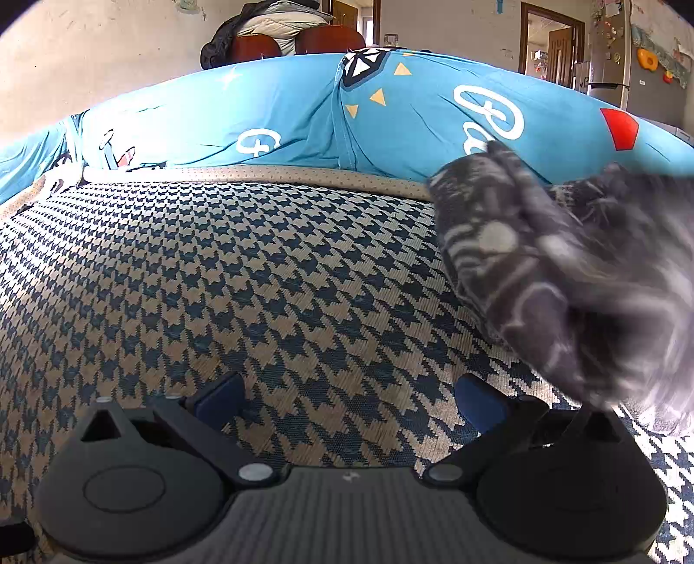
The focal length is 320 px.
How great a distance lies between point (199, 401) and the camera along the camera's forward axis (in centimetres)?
9.4

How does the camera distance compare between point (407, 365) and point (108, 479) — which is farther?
point (407, 365)

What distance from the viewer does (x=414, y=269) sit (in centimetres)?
22.0

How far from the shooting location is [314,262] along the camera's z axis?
0.226 m

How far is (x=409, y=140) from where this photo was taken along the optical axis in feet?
1.065

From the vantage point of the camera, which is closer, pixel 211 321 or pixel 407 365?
pixel 407 365

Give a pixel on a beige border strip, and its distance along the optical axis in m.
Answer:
[260, 176], 0.374 m

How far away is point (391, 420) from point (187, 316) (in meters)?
0.136

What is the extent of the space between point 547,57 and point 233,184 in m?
5.057

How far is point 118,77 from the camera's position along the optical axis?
0.823m

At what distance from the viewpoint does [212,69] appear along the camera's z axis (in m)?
0.379

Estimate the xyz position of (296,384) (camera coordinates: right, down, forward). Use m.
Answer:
(-0.026, 0.039, 0.149)

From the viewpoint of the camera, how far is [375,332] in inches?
6.90

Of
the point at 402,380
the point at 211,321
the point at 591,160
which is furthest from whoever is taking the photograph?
the point at 591,160

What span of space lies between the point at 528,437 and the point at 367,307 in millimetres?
132

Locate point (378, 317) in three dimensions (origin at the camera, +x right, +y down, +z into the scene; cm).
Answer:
(1.6, 0.9, 18.4)

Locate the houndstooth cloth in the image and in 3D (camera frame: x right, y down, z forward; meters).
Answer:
[260,283], at (-0.059, -0.012, 0.208)

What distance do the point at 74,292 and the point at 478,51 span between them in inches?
166.28

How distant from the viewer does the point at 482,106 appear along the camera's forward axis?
286mm

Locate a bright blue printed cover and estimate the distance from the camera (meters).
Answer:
(389, 116), 0.322 meters
